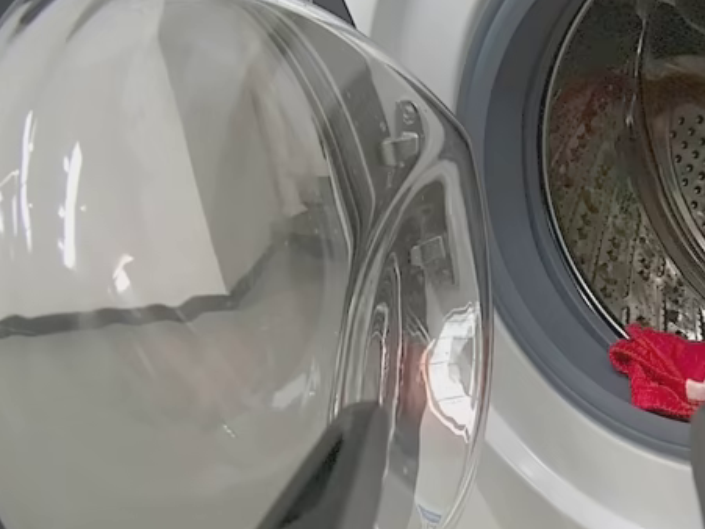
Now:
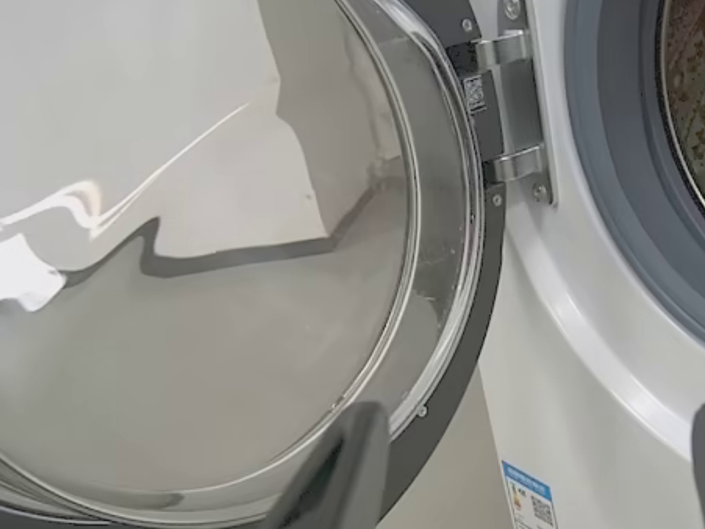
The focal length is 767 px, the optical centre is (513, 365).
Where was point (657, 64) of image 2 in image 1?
[539, 162]
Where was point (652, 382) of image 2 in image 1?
[540, 447]
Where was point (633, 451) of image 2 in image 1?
[524, 511]
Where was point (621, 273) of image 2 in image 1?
[509, 347]
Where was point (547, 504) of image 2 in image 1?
out of view
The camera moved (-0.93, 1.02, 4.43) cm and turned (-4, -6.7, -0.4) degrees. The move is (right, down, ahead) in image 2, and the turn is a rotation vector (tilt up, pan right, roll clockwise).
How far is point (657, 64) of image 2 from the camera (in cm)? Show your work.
Match in image 1: (539, 162)
Lens distortion: small
With the camera's turn undone = (539, 162) rotated by (4, 6.7, 0.4) degrees = (633, 101)
Parallax in y = 101 − 64 = 37 px
Pixels from centre = 101 − 365 = -264 px
Depth = (focal length × move down − pixels from centre × move ahead) ÷ parallax = (767 × 1.02 − (-264) × 4.43) ÷ 37 = (782.34 − (-1169.52)) ÷ 37 = 1951.86 ÷ 37 = 52.8 cm
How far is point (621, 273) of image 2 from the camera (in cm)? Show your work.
Match in image 1: (509, 347)
Lens distortion: small
With the camera's turn undone = (509, 347) rotated by (4, 6.7, 0.4) degrees = (600, 293)
Parallax in x = 600 − 621 = -21 px
Pixels from centre = 600 − 513 = 87 px
Depth = (focal length × move right − pixels from centre × move ahead) ÷ parallax = (767 × (-0.93) − 87 × 4.43) ÷ (-21) = (-713.31 − 385.41) ÷ (-21) = -1098.72 ÷ (-21) = 52.3 cm
